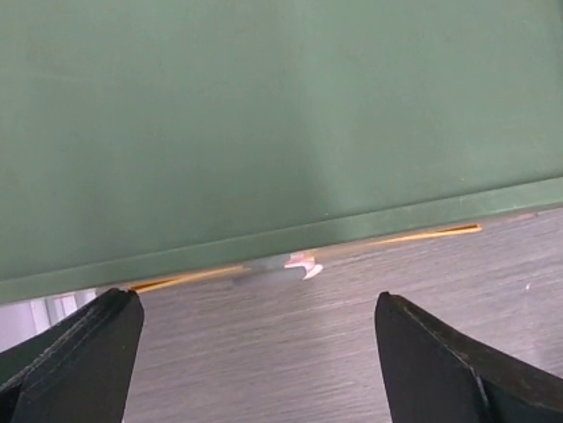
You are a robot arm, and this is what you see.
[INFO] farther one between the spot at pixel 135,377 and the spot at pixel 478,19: spot at pixel 135,377
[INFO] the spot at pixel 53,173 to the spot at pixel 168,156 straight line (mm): 29
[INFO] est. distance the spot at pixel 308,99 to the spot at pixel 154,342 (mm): 263
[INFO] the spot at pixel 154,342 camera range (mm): 342
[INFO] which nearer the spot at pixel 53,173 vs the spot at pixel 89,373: spot at pixel 89,373
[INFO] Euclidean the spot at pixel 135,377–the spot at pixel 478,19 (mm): 303
